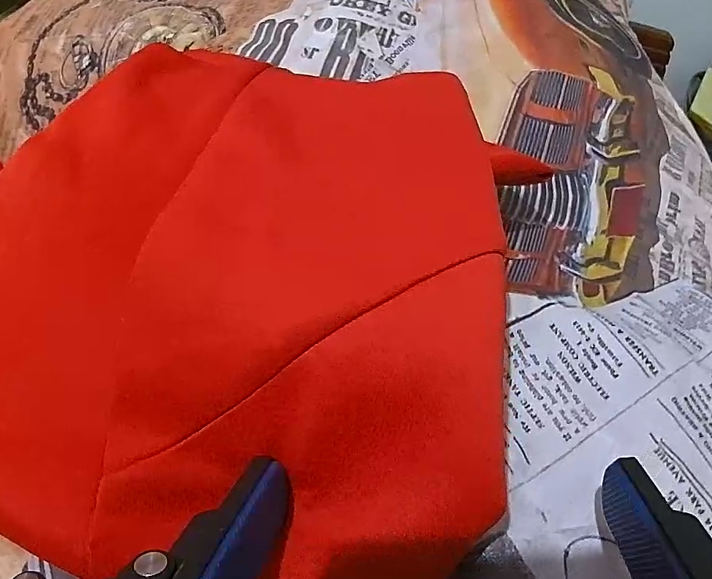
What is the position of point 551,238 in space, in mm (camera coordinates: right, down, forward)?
(95, -27, 222)

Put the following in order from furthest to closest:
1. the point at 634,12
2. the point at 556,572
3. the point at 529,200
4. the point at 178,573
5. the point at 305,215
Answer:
the point at 634,12
the point at 529,200
the point at 305,215
the point at 556,572
the point at 178,573

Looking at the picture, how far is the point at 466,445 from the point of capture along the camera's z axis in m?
0.116

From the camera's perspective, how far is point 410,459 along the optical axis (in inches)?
4.53

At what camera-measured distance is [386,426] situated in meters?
0.119

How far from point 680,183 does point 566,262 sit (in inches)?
5.64

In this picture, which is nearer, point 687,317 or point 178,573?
point 178,573

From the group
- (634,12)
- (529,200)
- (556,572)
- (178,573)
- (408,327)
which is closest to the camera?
(178,573)

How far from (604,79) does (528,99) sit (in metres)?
0.090

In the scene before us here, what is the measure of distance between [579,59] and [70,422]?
1.350 ft

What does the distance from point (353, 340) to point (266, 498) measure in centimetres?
4.9

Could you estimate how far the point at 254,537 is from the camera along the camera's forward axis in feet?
0.296

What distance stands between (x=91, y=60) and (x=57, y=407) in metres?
0.411

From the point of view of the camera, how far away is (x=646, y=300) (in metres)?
0.187

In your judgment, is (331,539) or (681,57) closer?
(331,539)

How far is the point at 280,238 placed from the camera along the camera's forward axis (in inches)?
6.01

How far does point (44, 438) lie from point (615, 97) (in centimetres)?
39.9

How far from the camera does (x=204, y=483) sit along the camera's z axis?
0.114 m

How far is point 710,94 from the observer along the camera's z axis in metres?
0.874

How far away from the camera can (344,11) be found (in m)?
0.304

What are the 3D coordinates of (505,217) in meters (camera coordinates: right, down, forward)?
(0.073, -0.037, 0.229)

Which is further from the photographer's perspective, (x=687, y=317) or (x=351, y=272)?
(x=687, y=317)

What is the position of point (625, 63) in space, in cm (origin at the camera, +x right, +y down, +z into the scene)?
(23.2, -21.4, 35.4)
